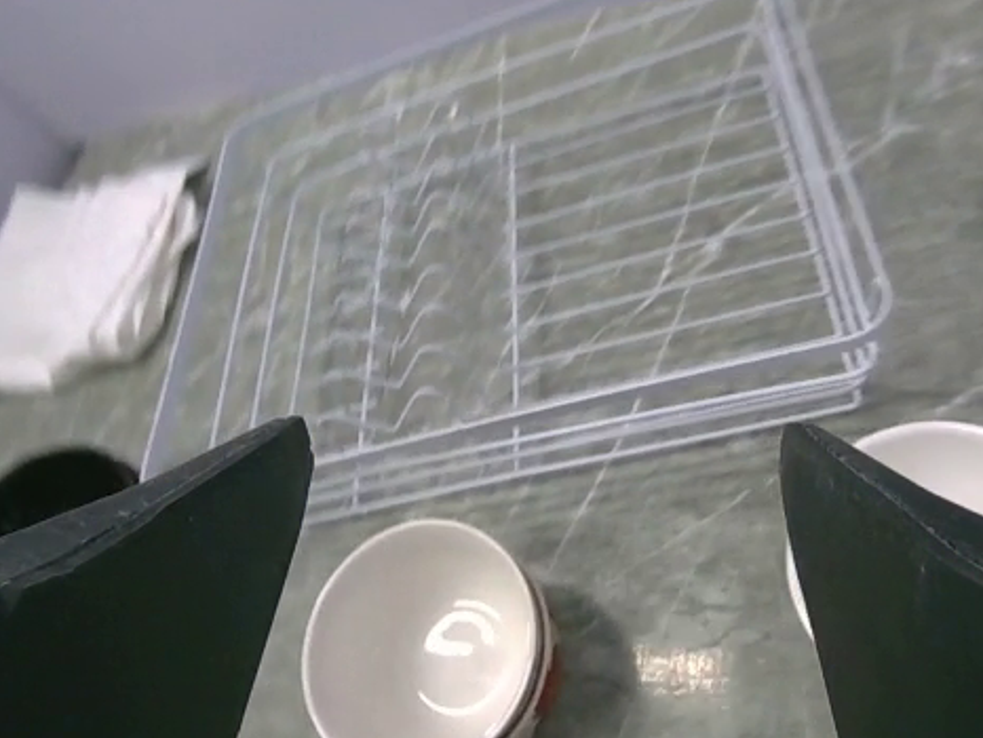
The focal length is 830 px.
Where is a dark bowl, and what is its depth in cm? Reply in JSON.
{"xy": [58, 481], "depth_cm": 55.7}
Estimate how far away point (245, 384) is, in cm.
63.7
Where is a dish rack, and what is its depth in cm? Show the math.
Pixel: (564, 237)
Opposite edges: (165, 377), (843, 151)
Size in pixels = sqrt((843 - 165)^2 + (377 - 151)^2) = 715 px
Real size: about 54.2 cm
Distance = focal length * real size / size in pixels = 830 * 54.2 / 715 = 62.9 cm
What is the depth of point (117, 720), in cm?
9.0
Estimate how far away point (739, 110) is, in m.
0.591
